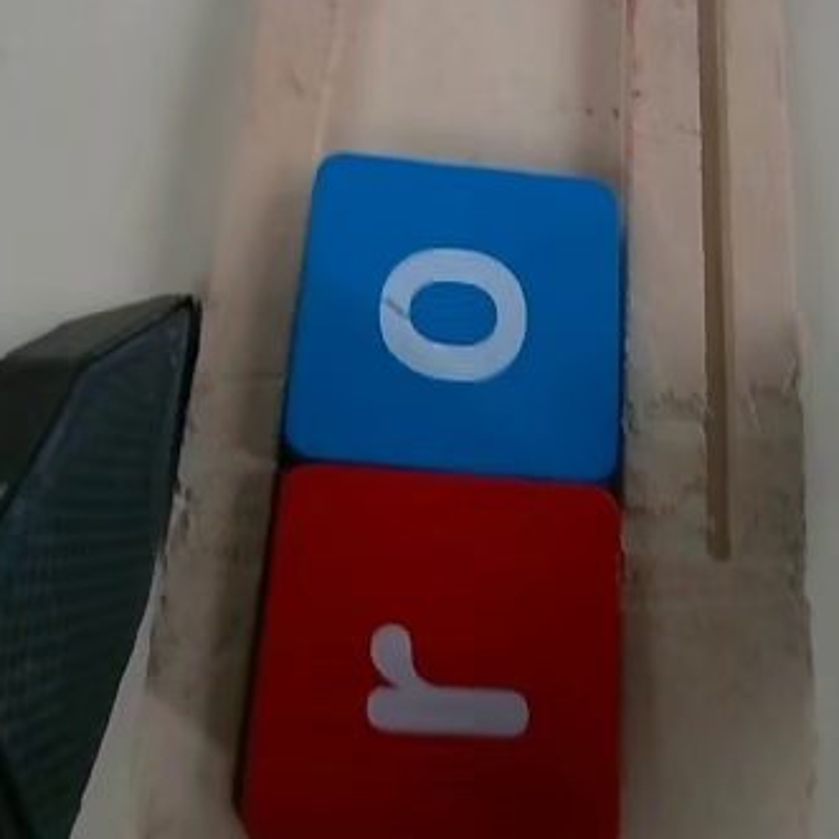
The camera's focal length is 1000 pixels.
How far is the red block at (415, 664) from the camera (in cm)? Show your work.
Actual span ≈ 3.1 cm
Edges: (259, 654), (618, 678)
Span in pixels = sqrt((618 - 259)^2 + (678 - 654)^2) = 360 px
Distance from the camera = focal length * actual span / span in pixels = 1000 * 3.1 / 360 = 8.6 cm
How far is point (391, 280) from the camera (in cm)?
9.7
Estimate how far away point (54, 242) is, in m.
0.112
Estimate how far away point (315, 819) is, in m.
0.080
